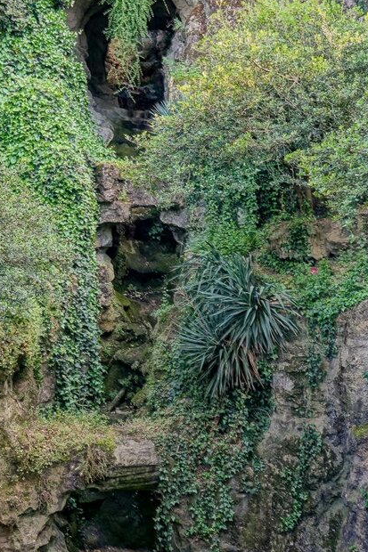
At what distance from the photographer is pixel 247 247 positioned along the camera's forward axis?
35.9 feet

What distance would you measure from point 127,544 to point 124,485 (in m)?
1.52

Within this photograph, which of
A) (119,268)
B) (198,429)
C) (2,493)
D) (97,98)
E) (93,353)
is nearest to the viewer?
(2,493)

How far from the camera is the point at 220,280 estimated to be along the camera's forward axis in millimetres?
9793

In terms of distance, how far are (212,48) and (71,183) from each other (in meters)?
3.57

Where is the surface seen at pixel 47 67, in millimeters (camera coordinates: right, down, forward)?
(-2868, -4364, 13297)

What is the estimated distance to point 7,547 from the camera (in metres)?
7.86

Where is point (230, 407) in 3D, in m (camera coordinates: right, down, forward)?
(0.71, 2.03, 9.26)

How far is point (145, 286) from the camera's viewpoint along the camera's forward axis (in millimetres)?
13808

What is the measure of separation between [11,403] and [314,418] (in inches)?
166

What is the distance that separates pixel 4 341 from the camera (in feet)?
26.2

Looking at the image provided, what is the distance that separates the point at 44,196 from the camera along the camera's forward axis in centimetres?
1166

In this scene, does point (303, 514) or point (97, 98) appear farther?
point (97, 98)

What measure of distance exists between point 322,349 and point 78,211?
5.73 meters

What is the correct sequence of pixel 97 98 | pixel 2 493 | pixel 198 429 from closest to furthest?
1. pixel 2 493
2. pixel 198 429
3. pixel 97 98

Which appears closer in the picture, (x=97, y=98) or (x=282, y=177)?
(x=282, y=177)

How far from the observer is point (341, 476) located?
26.0 feet

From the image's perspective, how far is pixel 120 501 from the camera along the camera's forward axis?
1023 centimetres

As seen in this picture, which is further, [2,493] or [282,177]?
[282,177]

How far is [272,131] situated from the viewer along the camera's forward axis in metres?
9.51

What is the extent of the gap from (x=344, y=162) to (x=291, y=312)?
8.10ft

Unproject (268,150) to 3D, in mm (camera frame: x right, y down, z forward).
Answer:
(1311, -1912, 9614)

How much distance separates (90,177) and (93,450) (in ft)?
19.0
